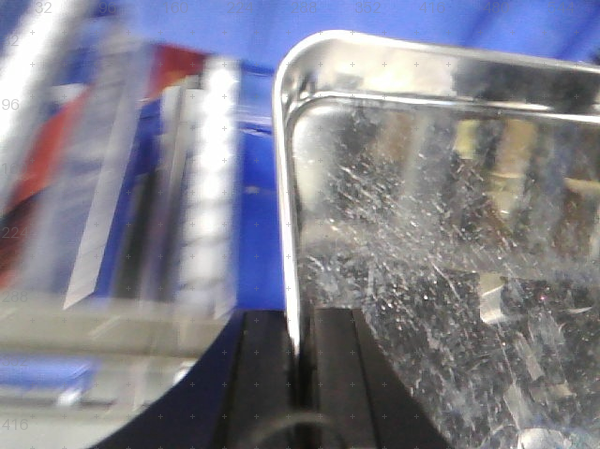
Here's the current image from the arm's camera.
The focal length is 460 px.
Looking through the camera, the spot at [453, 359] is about 6.1 inches away.
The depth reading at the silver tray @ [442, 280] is 6.7 inches.
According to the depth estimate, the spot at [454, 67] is 8.0 inches from the camera.
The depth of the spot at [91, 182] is 13.9 inches.
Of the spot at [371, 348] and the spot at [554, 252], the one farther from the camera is the spot at [554, 252].
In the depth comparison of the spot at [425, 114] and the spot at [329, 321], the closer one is the spot at [329, 321].
